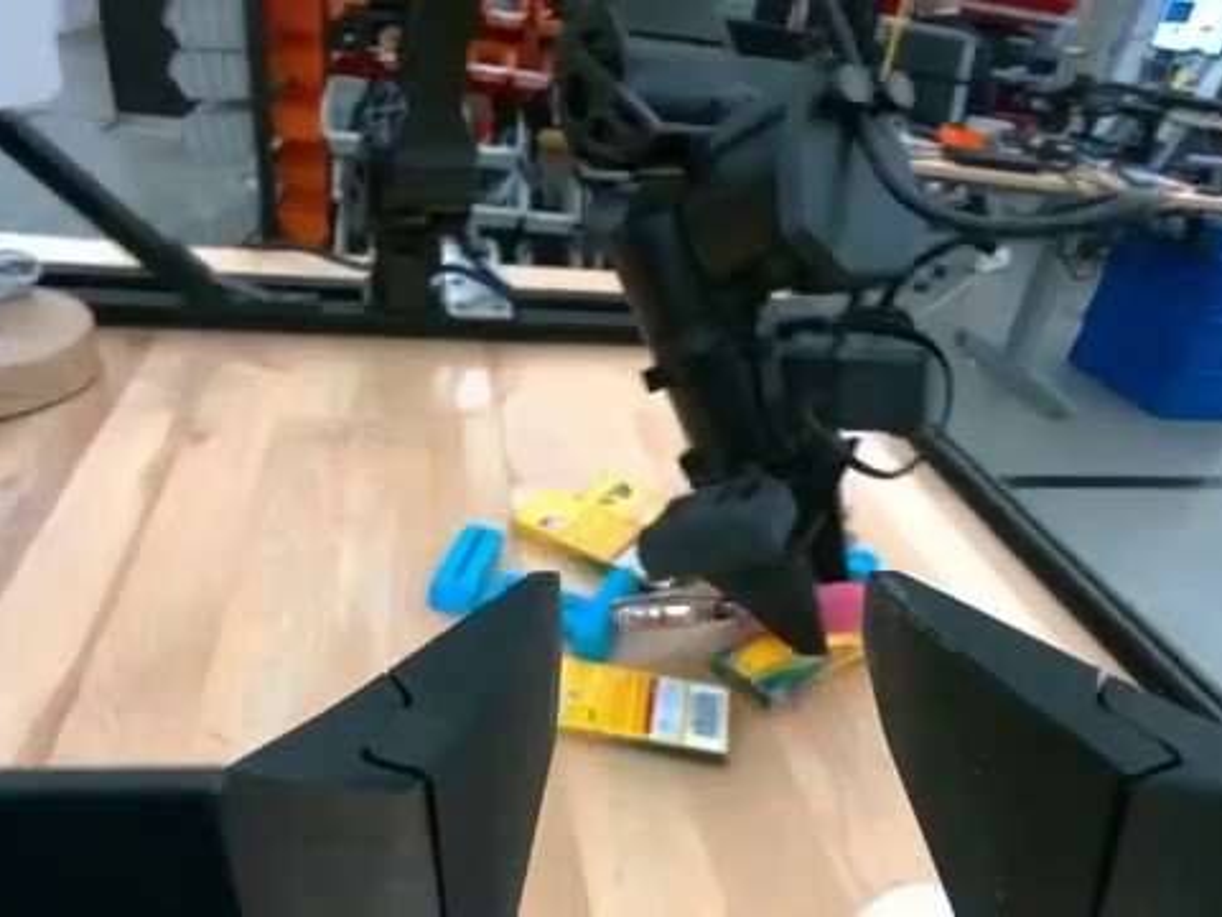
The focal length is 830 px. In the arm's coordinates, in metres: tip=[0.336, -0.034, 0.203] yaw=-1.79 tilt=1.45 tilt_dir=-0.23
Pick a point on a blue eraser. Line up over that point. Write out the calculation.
Blue eraser: pixel (467, 564)
Going straight down, the gripper lands: below the image
Gap right in the image ≈ -0.072 m
Gap up in the image ≈ 0.250 m
Image right, in the arm's axes = (cos(yaw), sin(yaw)) = (cos(-1.79), sin(-1.79)) = (-0.217, -0.976)
Image up, in the arm's axes = (-sin(yaw), cos(yaw)) = (0.976, -0.217)
Move = gap right × image right + gap up × image up = -0.072 × (-0.217, -0.976) + 0.250 × (0.976, -0.217) = (0.260, 0.016) m
Goal = tip + move = (0.336, -0.034) + (0.260, 0.016) = (0.596, -0.018) m
Length of the move = √(0.260² + 0.016²) = 0.260 m
Already lined up (within 0.02 m)? 0.260 ≥ 0.02, so no
